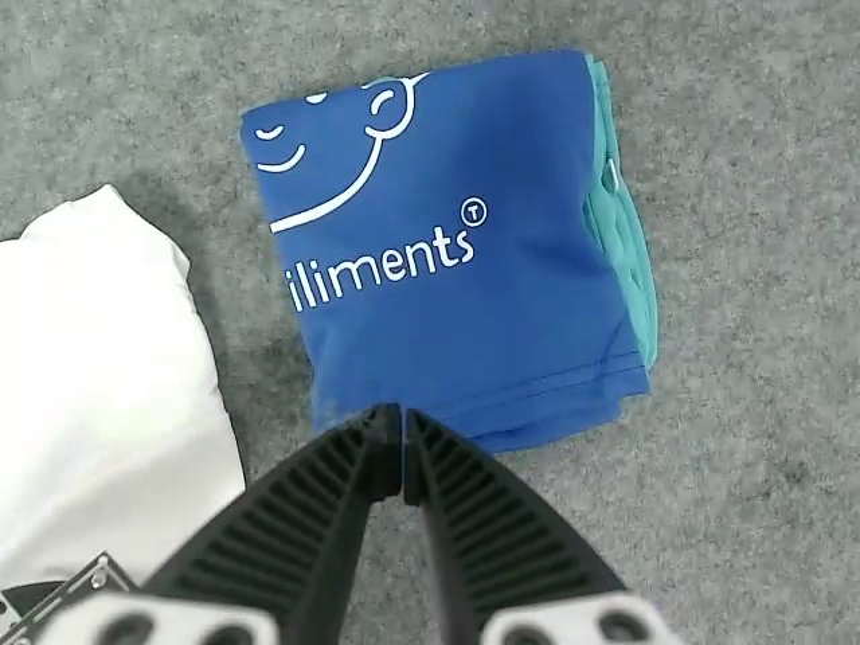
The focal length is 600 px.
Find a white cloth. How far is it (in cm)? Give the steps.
Pixel: (121, 456)
Edges: (122, 200), (122, 565)
Size in the image = 565 - 200 = 365 px
Physical size: about 16.8 cm
Distance = focal length * physical size / size in the image = 600 * 16.8 / 365 = 27.6 cm
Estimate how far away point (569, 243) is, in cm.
26.1
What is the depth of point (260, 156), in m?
0.25
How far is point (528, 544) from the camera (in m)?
0.09
